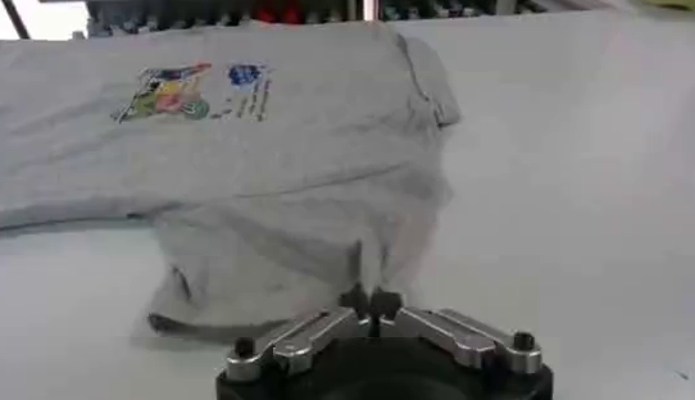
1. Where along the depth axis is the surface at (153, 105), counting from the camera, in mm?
Roughly 425 mm.
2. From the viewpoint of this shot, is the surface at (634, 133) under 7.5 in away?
No.
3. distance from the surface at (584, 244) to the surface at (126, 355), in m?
Roughly 0.27 m.
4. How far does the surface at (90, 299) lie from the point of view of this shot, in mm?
Roughly 236 mm.
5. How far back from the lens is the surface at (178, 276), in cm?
Roughly 24 cm.
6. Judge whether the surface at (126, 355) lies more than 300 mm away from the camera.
No.
